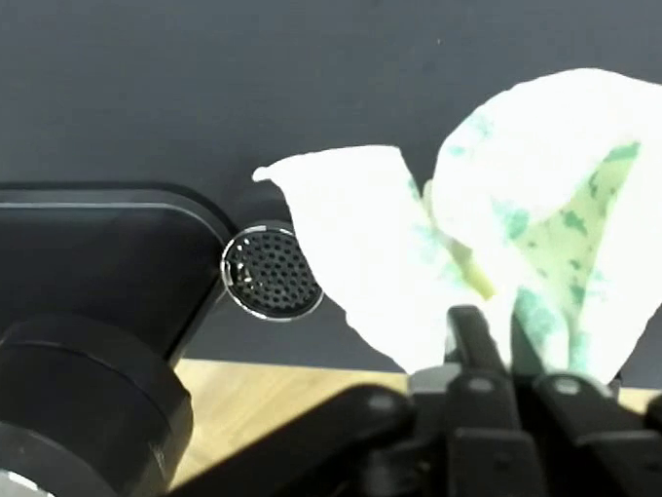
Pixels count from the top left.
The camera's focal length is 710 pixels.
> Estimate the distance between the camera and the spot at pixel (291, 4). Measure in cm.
52.3
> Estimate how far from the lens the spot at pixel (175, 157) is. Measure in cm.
59.9
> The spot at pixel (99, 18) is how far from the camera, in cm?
55.3
